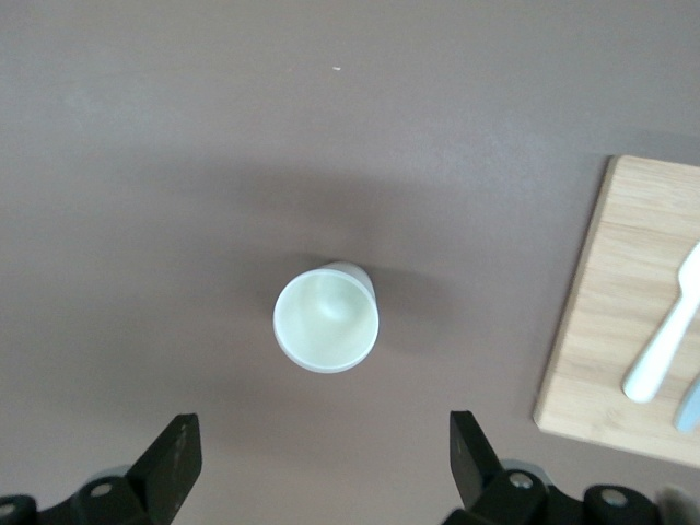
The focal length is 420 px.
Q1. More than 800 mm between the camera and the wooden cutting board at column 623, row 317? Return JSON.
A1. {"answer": false}

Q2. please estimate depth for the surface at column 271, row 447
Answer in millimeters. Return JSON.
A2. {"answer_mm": 418}

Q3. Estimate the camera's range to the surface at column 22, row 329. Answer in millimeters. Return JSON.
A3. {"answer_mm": 434}

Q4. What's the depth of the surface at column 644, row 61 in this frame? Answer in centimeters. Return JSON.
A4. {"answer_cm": 31.1}

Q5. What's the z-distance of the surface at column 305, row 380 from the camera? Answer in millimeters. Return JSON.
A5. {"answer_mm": 400}

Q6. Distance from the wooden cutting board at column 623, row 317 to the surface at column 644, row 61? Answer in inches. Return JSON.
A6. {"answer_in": 7.7}

